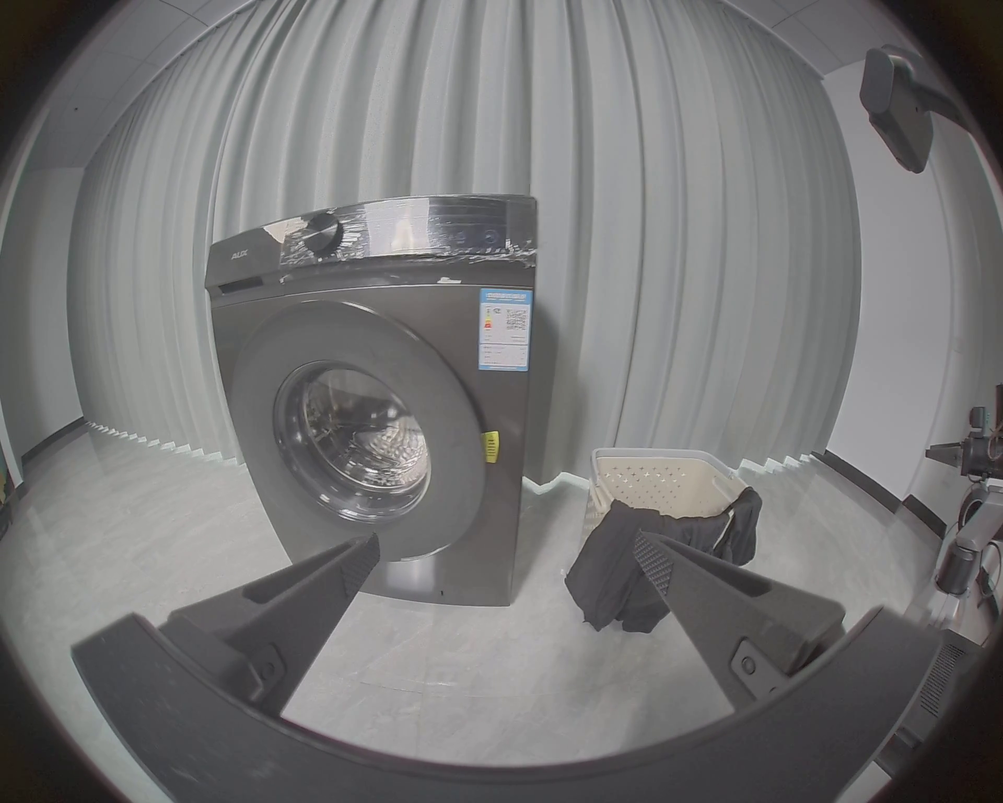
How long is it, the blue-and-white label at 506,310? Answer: Maybe 10.9 cm.
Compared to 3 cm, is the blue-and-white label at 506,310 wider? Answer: Yes.
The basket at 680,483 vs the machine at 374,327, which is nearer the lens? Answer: The machine is in front.
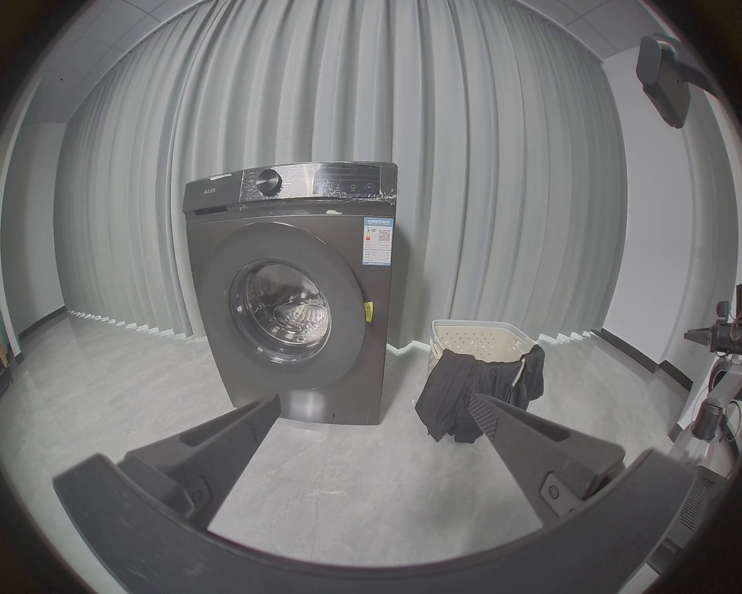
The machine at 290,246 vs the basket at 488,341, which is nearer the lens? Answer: The machine is in front.
